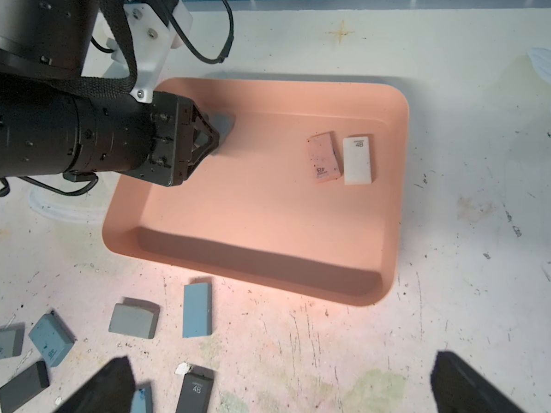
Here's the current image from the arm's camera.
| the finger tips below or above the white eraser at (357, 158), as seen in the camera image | below |
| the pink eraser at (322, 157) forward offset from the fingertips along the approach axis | 23.8 centimetres |
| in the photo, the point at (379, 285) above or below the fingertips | above |
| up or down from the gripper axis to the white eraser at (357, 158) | down |
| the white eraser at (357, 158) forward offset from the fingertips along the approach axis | 22.8 centimetres |
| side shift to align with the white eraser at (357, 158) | 8.1 centimetres to the right |
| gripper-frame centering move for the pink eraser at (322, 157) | 4.8 centimetres to the right, 2.9 centimetres down |
